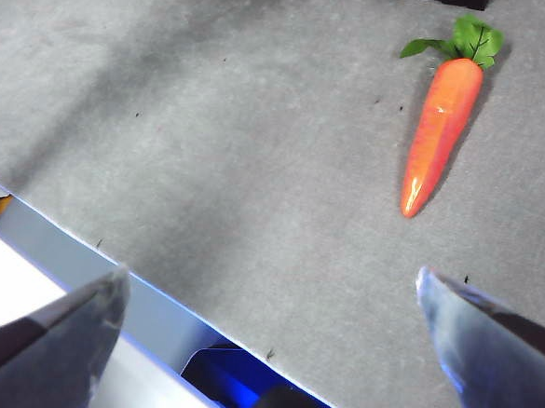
distance camera to the carrot at pixel 439,129 (centimetres): 33.8
distance camera to the spot at 58,318 (centimetres): 9.5
distance camera to the spot at 438,18 (centimetres): 41.4
